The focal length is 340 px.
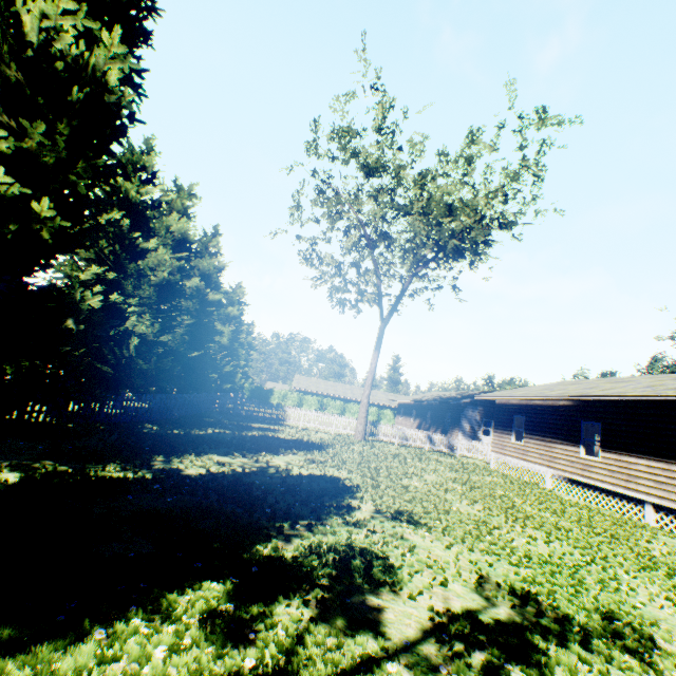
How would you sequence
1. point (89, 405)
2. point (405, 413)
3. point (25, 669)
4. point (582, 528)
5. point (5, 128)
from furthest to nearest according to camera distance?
1. point (405, 413)
2. point (89, 405)
3. point (582, 528)
4. point (5, 128)
5. point (25, 669)

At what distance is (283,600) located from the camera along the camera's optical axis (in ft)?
11.9

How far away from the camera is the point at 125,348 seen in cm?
1209

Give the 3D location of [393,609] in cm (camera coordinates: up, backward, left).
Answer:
(-319, -396, -65)

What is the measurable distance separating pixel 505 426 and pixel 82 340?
71.1 feet

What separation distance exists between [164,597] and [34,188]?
7.96 meters

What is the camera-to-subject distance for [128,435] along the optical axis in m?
10.4

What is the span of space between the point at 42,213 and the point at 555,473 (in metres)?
21.2

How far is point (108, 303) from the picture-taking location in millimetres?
11539

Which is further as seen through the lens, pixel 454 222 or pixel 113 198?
pixel 454 222

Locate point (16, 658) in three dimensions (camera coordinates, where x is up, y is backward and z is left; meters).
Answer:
(-2.23, -2.35, 2.24)

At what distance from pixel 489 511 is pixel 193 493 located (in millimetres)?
8113

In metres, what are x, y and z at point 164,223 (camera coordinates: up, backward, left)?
(6.00, -17.69, 9.09)

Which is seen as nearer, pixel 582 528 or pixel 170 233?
pixel 582 528

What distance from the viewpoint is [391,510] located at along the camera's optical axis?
26.2 ft

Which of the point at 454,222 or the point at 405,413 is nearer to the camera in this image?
the point at 454,222

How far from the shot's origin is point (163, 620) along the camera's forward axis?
301 centimetres

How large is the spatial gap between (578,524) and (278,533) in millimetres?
9661

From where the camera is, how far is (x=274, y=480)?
28.1ft

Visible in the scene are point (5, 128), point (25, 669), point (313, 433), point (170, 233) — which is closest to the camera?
point (25, 669)

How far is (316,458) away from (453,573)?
8.36 metres

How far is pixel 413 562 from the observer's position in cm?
520

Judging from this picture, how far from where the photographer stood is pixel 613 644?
409cm
